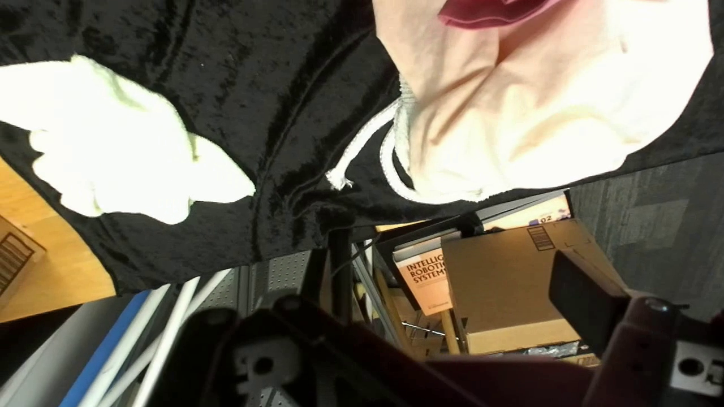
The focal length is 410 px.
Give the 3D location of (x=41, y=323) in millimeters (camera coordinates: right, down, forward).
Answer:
(-616, 226, 794)

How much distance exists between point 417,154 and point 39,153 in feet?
1.36

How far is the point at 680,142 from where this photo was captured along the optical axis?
1.544 feet

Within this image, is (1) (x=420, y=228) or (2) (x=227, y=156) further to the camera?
(1) (x=420, y=228)

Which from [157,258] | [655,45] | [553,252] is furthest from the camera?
[553,252]

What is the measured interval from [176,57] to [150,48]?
23 millimetres

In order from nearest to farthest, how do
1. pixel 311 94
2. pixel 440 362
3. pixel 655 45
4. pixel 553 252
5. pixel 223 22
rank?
pixel 440 362
pixel 655 45
pixel 223 22
pixel 311 94
pixel 553 252

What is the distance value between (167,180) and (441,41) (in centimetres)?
31.5

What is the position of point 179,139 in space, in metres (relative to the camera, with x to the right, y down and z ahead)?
(-0.187, -0.068, 0.422)

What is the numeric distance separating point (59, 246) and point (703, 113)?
0.80 meters

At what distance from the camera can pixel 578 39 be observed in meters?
0.28

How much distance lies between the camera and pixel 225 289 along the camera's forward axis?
1.43m

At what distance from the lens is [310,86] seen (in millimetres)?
418

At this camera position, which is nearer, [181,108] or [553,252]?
[181,108]

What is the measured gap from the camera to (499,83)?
0.30 metres

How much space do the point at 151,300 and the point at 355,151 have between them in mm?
927

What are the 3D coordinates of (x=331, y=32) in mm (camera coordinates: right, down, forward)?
(-30, -162, 387)

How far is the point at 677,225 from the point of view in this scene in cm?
208.8

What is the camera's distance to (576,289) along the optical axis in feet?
0.47

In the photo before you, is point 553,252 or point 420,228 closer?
point 553,252

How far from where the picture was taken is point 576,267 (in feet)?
0.47

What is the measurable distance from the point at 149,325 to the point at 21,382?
31.2cm

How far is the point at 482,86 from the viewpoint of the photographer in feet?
1.01
